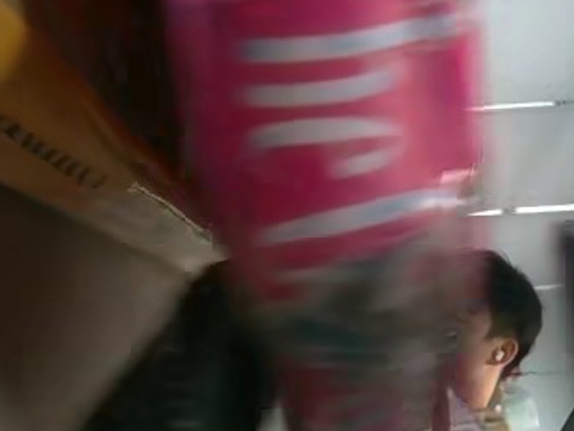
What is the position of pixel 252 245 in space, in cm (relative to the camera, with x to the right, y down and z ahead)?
(-0.3, 0.3, 6.5)

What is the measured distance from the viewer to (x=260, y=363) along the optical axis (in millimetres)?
79

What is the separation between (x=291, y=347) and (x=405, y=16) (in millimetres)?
35

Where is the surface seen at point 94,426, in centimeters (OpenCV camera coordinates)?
(-1.9, 2.1, 6.7)

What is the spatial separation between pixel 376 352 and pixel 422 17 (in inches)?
1.34

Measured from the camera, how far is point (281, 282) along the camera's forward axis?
0.214ft

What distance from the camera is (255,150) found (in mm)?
61

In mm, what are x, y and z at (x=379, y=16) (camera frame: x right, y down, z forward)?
(8, -17, 57)

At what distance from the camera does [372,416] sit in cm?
7.7

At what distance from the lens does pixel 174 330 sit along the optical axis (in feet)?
0.261

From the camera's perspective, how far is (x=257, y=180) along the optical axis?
2.45 inches

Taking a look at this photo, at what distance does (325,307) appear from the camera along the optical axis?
66mm

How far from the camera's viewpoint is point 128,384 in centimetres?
7.0

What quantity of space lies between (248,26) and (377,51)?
11mm

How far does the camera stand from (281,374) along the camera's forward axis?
0.075 meters
